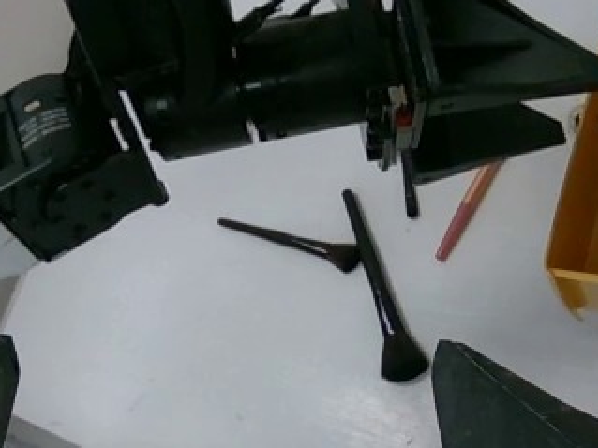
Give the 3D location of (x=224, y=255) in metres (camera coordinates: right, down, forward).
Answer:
(-0.076, 0.032, 0.742)

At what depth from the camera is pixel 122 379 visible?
2.451 ft

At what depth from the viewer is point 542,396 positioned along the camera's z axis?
10.7cm

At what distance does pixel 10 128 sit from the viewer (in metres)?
0.338

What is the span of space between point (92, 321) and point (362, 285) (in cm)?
33.4

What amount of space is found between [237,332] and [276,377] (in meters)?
0.067

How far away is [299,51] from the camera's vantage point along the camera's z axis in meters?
0.339

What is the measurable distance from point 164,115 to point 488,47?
146 millimetres

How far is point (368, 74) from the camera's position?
0.331m

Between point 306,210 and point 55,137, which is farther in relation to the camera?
point 306,210

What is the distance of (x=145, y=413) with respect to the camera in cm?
71.4

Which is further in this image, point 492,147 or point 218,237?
point 218,237

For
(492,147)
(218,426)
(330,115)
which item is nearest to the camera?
(330,115)

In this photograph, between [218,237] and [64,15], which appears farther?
[64,15]

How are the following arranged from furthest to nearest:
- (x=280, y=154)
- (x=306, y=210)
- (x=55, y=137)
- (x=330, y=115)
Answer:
(x=280, y=154)
(x=306, y=210)
(x=330, y=115)
(x=55, y=137)

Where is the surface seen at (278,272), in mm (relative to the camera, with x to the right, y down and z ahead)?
(-20, 46, 696)

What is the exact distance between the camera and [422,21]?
1.039ft

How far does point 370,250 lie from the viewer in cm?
64.5

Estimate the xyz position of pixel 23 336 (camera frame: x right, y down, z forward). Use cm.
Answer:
(-33.2, 13.5, 86.1)

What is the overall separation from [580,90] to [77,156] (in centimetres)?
21.9

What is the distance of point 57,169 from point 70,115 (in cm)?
2.7

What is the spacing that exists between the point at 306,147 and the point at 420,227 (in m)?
0.164

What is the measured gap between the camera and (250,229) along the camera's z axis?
731 mm
